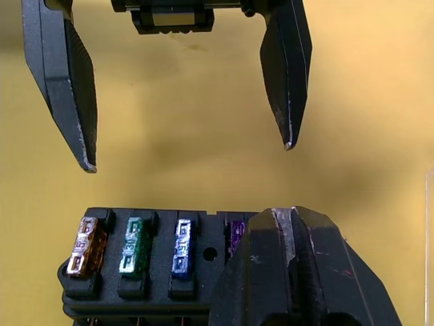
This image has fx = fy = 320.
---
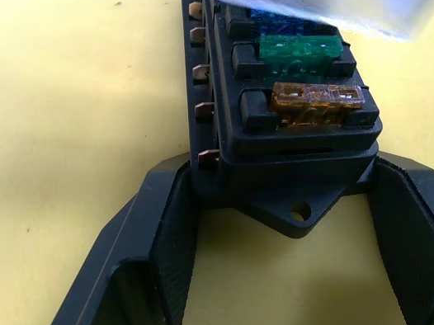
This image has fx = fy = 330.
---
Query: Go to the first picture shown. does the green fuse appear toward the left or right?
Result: left
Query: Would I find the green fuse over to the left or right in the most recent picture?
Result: right
